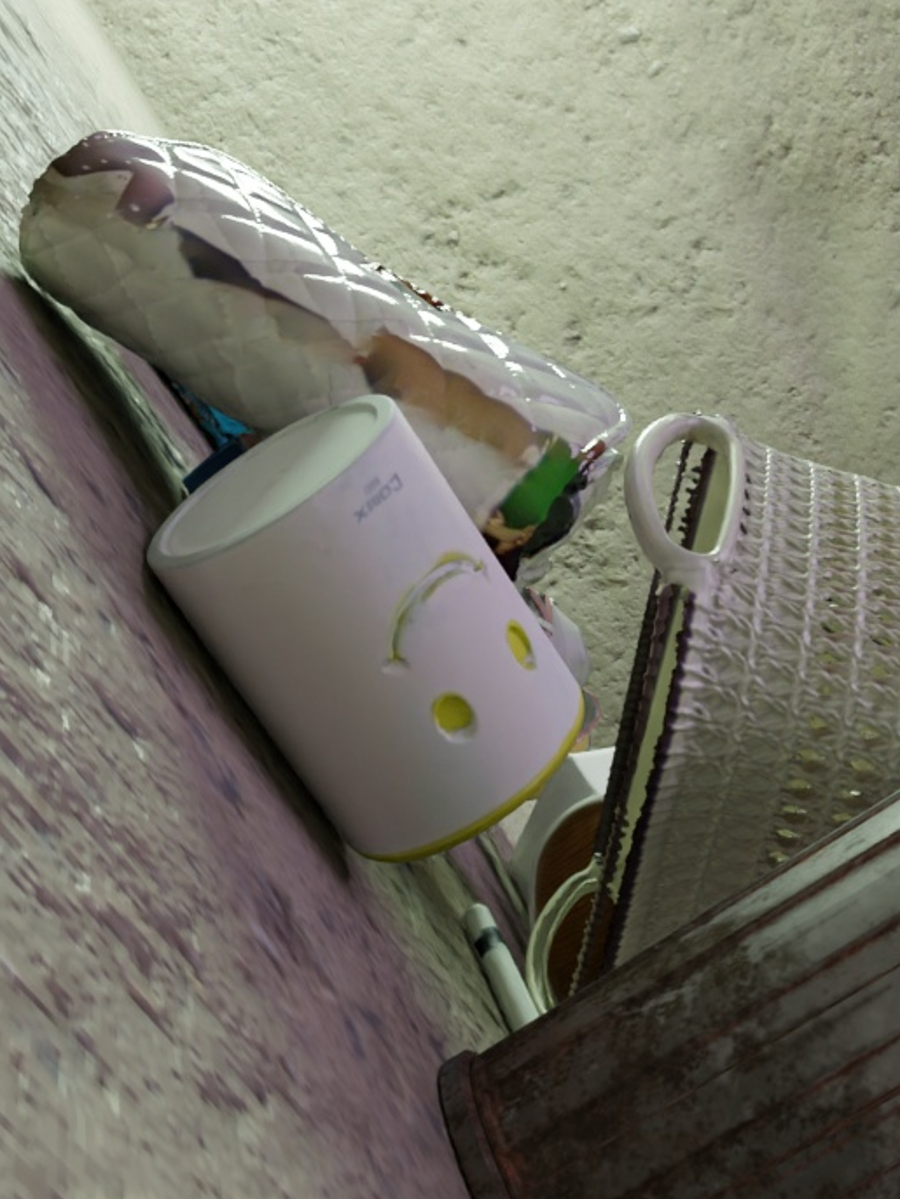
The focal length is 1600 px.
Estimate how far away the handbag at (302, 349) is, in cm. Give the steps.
Endpoints: (43, 171), (587, 511)
Physical size: about 21.4 cm
Size in pixels = sqrt((587 - 43)^2 + (511 - 171)^2) = 642 px
Depth = focal length * physical size / size in pixels = 1600 * 21.4 / 642 = 53.3 cm
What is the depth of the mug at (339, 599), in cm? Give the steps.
Endpoints: (247, 451), (506, 816)
Physical size: about 12.6 cm
Size in pixels = sqrt((506 - 247)^2 + (816 - 451)^2) = 448 px
Depth = focal length * physical size / size in pixels = 1600 * 12.6 / 448 = 45.0 cm
